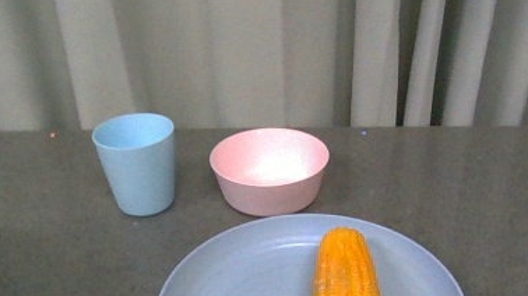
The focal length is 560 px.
For a 100 millimetres opening, is the cup at [151, 178] narrow enough?

yes

Compute the real length of the cup at [151, 178]. Roughly is fine. Write numbers in words.

one hundred two millimetres

